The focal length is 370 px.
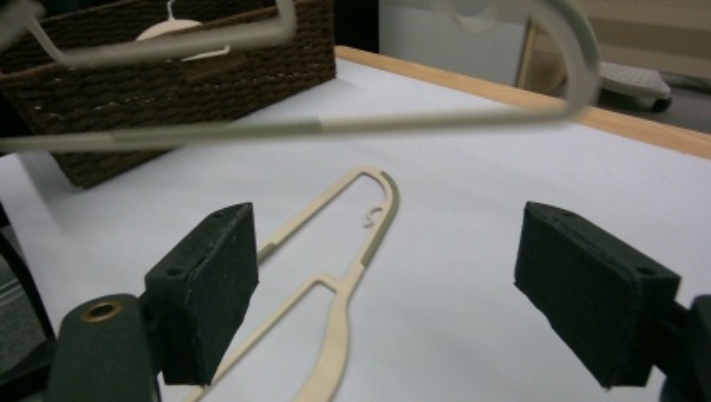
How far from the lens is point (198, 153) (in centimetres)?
42.7

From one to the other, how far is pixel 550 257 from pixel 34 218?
452 millimetres

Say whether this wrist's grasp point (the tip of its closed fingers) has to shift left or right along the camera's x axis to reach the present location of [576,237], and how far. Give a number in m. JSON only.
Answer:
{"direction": "right", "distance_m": 0.040}

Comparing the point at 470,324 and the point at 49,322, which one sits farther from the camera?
the point at 49,322

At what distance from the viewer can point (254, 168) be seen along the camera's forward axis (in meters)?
0.393

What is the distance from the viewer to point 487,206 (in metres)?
0.319

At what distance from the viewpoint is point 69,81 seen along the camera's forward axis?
337 mm

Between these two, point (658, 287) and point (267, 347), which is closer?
point (658, 287)

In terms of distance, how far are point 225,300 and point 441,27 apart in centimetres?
170.0

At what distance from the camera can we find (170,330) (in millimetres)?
66

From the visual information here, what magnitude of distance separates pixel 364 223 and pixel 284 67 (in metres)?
0.286

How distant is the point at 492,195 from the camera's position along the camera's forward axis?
0.330m

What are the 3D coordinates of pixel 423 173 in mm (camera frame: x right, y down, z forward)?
(68, -27, 363)

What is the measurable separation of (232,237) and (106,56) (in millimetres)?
367

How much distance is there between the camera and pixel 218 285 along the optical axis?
0.249 feet

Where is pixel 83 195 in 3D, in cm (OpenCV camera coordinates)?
(-28.6, -0.6, 38.1)

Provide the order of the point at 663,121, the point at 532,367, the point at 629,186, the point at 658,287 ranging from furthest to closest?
the point at 663,121, the point at 629,186, the point at 532,367, the point at 658,287

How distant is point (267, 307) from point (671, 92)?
6.748 ft

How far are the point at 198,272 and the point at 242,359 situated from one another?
18.8 centimetres

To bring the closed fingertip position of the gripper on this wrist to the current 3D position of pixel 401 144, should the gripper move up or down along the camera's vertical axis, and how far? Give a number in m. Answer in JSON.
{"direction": "up", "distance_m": 0.069}

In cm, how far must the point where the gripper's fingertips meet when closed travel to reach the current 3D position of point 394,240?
18.8

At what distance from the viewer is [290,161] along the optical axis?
397mm

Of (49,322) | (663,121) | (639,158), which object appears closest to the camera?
(49,322)

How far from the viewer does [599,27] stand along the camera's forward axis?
120.6 cm

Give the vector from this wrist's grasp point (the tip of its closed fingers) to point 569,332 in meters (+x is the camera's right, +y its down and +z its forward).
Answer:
(0.039, 0.023, -0.032)

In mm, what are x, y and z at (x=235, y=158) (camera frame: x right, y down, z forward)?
(-135, -48, 412)

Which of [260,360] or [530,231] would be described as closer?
[530,231]
